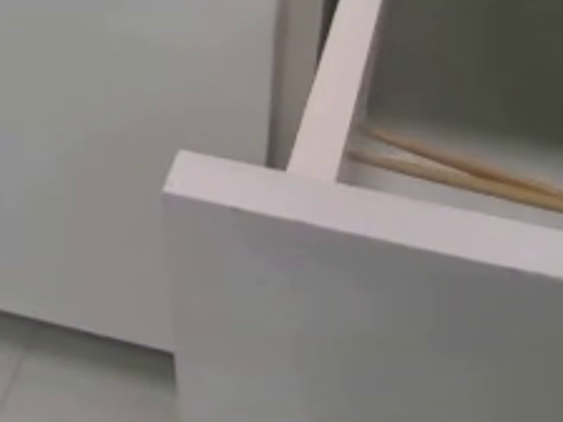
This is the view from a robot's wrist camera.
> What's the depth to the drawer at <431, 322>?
About 25.6 cm
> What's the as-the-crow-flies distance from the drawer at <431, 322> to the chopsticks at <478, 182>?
About 19.7 cm
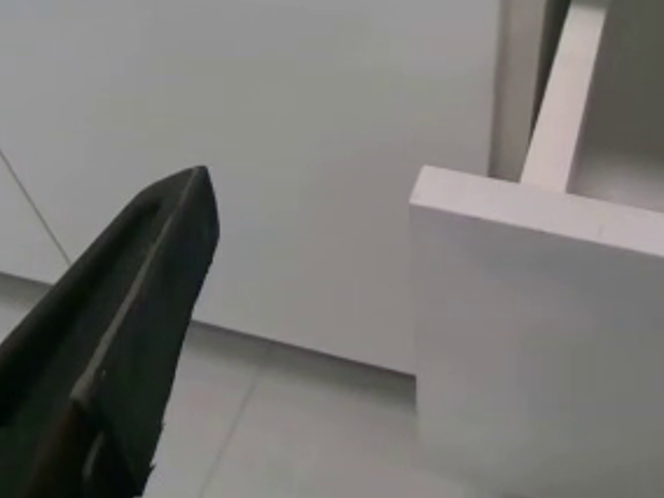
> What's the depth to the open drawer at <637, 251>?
About 20.9 cm
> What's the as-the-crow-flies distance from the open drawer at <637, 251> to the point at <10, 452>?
About 17.7 cm
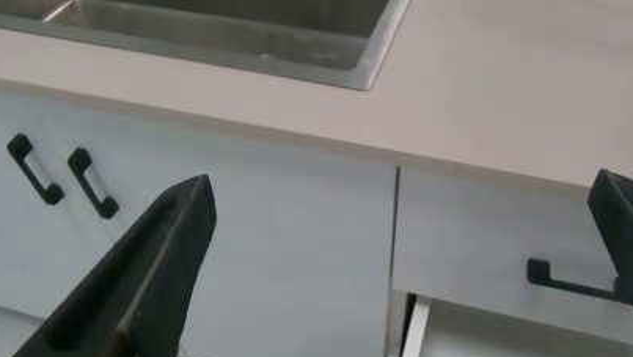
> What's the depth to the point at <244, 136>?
About 40.4 cm
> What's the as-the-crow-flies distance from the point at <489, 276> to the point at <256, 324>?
About 36.5 cm
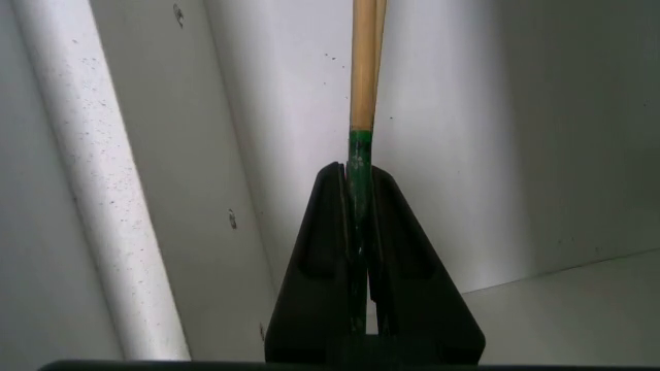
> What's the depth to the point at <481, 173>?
About 22.5 cm
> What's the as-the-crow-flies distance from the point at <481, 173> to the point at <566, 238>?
About 7.8 cm
